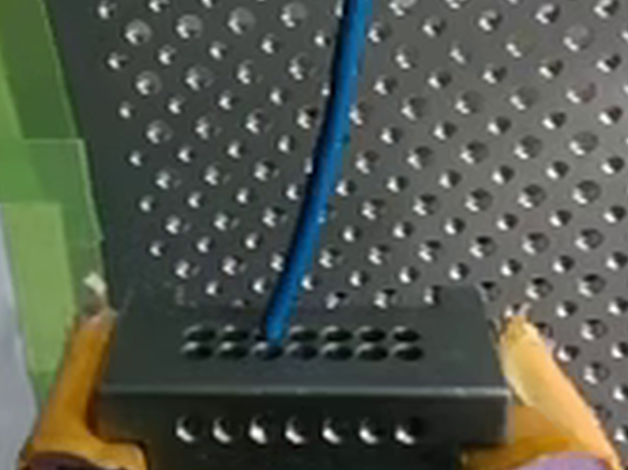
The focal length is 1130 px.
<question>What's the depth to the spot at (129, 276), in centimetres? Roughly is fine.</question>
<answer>Approximately 47 cm.</answer>
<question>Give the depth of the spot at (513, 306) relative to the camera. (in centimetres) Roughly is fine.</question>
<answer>Approximately 46 cm.</answer>
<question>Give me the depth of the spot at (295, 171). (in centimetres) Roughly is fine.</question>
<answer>Approximately 44 cm.</answer>
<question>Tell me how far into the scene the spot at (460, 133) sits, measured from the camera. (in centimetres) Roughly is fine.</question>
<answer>Approximately 42 cm.</answer>
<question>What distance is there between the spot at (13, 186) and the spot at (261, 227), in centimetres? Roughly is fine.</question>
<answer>Approximately 10 cm.</answer>
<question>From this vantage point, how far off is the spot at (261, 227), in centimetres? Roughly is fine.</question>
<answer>Approximately 45 cm.</answer>
